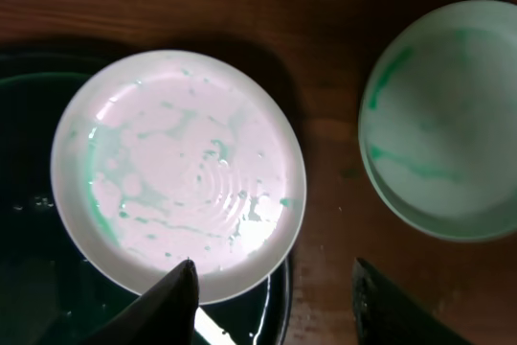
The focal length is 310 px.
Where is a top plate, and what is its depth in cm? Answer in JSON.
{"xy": [179, 176], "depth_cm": 23.6}
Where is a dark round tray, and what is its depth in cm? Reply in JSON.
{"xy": [40, 297], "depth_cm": 25.2}
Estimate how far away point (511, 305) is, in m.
0.283
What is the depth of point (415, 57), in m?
0.254
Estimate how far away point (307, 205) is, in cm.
26.4
